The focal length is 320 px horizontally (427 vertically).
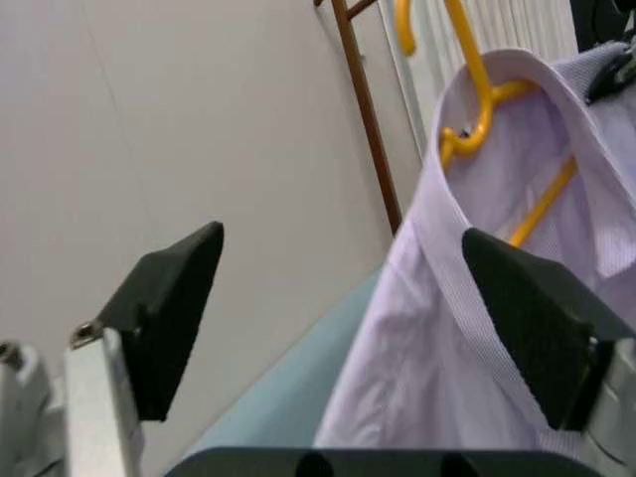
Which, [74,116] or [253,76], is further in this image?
[253,76]

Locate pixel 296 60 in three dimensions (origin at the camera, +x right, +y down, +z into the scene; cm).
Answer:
(-5.5, -39.8, 94.8)

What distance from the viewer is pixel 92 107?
0.574m

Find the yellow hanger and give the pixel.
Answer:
(486, 103)

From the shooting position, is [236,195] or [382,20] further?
[382,20]

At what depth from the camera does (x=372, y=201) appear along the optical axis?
111.7cm

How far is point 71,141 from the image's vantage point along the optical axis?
54.3 cm

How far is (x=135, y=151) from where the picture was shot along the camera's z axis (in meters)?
0.612

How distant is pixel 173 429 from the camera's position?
1.902 feet

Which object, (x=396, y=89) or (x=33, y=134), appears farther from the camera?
(x=396, y=89)

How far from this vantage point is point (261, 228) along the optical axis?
0.782m

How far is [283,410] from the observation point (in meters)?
0.683

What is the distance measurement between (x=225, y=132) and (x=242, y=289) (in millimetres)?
278

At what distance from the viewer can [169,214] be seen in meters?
0.635

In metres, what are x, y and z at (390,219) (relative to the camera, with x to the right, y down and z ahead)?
(0.274, -0.058, 1.182)

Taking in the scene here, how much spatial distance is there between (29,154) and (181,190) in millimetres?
237

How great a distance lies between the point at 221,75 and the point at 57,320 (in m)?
0.508

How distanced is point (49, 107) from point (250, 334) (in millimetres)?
477
